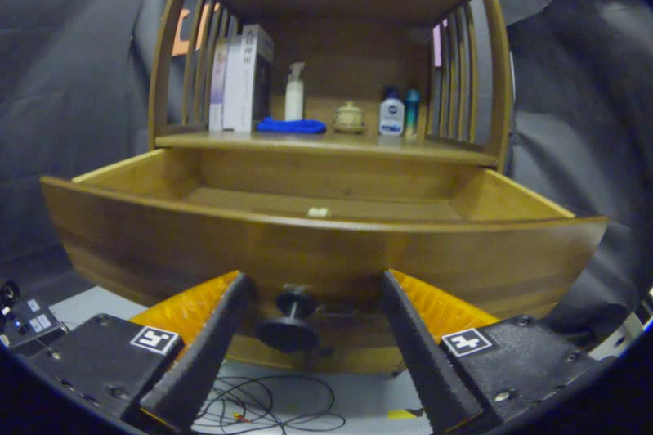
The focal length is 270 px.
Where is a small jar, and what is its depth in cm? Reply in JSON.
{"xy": [349, 118], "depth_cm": 62.7}
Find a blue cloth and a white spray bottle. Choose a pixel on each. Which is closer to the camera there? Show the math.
Blue cloth: at (291, 125), depth ~ 56.5 cm
White spray bottle: at (294, 91), depth ~ 64.1 cm
Compare the depths: 56.5 < 64.1
Closer to the camera: blue cloth
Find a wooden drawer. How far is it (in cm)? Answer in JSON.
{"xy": [321, 246], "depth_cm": 15.0}
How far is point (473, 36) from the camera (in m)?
0.384
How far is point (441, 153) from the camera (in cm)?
38.4
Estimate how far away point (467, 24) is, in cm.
38.5
